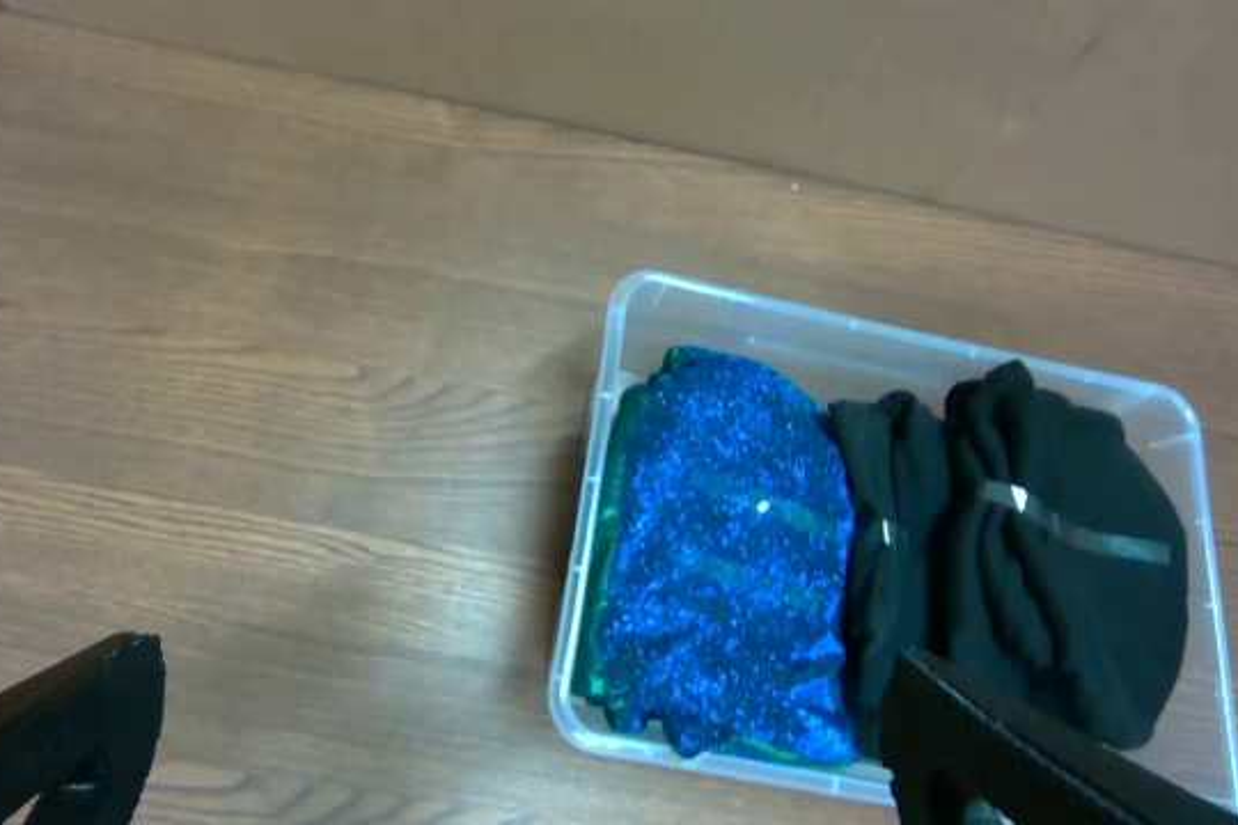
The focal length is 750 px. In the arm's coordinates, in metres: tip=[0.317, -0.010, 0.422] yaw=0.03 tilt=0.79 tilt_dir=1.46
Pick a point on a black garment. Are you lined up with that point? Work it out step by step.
Black garment: pixel (890, 431)
Spot straight below the gripper: (423, 665)
Offset right in the image ≈ 0.278 m
Offset up in the image ≈ 0.141 m
Image right, in the arm's axes = (cos(yaw), sin(yaw)) = (cos(0.03), sin(0.03)) = (1.000, 0.030)
Image up, in the arm's axes = (-sin(yaw), cos(yaw)) = (-0.030, 1.000)
Move = offset right * image right + offset up * image up = 0.278 * (1.000, 0.030) + 0.141 * (-0.030, 1.000) = (0.274, 0.149) m
Target = tip + move = (0.317, -0.010) + (0.274, 0.149) = (0.591, 0.139) m
Distance to move = sqrt(0.274^2 + 0.149^2) = 0.312 m
Lined up (within 0.02 m)? 0.312 >= 0.02, so no
